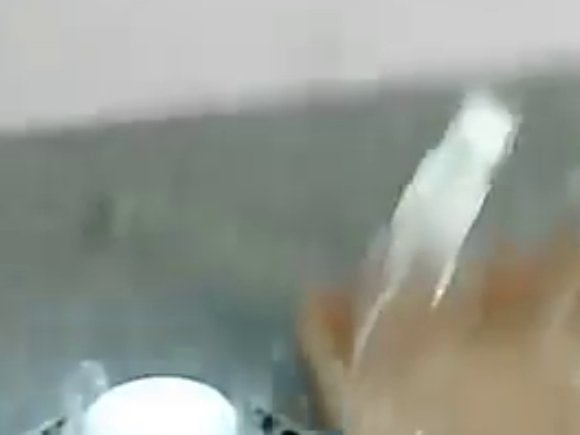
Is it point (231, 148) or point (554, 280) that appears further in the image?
point (231, 148)

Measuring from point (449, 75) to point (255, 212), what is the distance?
0.139 m

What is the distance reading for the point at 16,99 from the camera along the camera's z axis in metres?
0.513

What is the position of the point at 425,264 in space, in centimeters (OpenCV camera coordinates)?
(4.3, 1.6, 33.3)

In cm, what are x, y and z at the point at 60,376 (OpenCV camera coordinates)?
(-9.7, 6.8, 41.2)

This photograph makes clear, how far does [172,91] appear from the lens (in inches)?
20.79

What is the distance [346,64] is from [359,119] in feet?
0.103

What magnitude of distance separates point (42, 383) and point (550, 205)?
0.807 ft

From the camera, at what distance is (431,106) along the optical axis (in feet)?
1.750

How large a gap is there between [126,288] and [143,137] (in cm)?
10.5

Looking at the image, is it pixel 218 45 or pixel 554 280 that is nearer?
pixel 554 280

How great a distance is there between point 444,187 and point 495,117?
0.025 metres

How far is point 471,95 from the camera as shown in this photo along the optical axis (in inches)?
21.20

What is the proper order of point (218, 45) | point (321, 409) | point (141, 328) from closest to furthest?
point (321, 409) < point (141, 328) < point (218, 45)

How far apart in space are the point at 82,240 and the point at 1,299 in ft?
0.165

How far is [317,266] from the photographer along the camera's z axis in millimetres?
457

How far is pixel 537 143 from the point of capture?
0.513m

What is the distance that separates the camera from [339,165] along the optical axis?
50.3 cm

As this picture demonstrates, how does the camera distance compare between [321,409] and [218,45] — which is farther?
[218,45]

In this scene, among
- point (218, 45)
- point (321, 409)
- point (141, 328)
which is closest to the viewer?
point (321, 409)

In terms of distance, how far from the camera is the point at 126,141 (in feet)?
1.701

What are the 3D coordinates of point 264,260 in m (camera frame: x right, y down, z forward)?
(-0.011, 0.020, 0.461)

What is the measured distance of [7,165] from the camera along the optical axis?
0.506 meters
